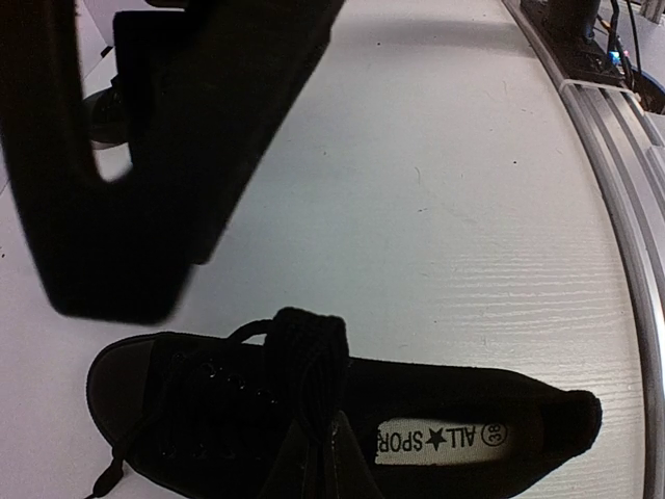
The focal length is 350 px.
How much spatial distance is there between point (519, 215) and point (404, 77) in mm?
180

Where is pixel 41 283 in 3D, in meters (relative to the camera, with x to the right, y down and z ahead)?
(-0.265, 0.037, 0.257)

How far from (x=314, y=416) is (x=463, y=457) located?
0.332 feet

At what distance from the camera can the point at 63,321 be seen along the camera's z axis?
23.0cm

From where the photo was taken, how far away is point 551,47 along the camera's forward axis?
0.298 m

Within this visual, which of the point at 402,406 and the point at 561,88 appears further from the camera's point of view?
the point at 561,88

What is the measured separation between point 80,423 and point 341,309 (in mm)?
201

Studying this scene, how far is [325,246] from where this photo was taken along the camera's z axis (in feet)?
0.745

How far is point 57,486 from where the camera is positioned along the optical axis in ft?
0.523

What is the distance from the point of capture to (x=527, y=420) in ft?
0.427

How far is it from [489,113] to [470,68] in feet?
0.253

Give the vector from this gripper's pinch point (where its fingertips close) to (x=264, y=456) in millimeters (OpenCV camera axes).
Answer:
(-24, 35, 30)

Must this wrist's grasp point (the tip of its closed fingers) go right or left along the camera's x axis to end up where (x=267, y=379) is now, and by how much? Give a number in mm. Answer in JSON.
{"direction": "left", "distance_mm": 24}

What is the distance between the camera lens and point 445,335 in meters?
0.185

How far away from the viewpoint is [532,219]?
212 mm

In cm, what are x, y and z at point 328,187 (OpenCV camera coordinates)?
(0.4, -4.0, 25.3)

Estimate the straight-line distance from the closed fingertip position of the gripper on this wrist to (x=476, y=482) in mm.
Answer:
69

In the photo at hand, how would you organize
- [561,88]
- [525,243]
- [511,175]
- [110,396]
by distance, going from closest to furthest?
[110,396]
[525,243]
[511,175]
[561,88]

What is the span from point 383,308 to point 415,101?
0.192 meters

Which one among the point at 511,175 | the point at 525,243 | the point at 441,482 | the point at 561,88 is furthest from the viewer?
the point at 561,88

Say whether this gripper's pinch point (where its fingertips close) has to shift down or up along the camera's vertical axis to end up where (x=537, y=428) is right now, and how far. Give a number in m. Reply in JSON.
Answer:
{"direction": "down", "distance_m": 0.033}

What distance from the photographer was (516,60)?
0.311 meters

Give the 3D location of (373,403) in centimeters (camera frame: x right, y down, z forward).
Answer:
(1.9, 6.1, 12.5)

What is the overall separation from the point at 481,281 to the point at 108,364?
0.221m

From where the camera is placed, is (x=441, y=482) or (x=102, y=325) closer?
(x=441, y=482)

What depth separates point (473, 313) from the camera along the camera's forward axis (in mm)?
188
